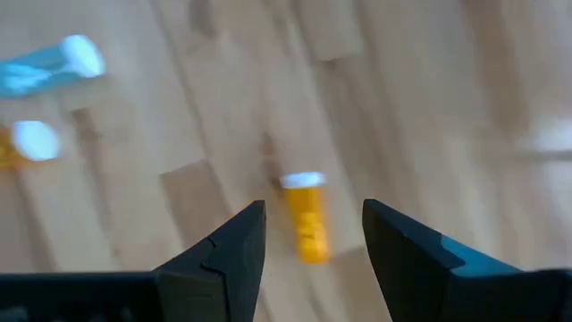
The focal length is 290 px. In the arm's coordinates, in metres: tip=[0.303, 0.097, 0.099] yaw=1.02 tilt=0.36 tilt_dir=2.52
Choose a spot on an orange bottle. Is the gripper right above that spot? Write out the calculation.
Orange bottle: pixel (307, 216)
Spot straight below the gripper: (303, 188)
Offset right in the image ~ 0.004 m
Offset up in the image ~ -0.021 m
Image right, in the arm's axes = (cos(yaw), sin(yaw)) = (cos(1.02), sin(1.02)) = (0.523, 0.852)
Image up, in the arm's axes = (-sin(yaw), cos(yaw)) = (-0.852, 0.523)
Move = offset right * image right + offset up * image up = 0.004 * (0.523, 0.852) + (-0.021) * (-0.852, 0.523) = (0.020, -0.008) m
Goal = tip + move = (0.303, 0.097) + (0.020, -0.008) = (0.323, 0.089) m
Length of the move = sqrt(0.020**2 + (-0.008)**2) = 0.022 m
Lined up (within 0.02 m)? 0.022 >= 0.02, so no
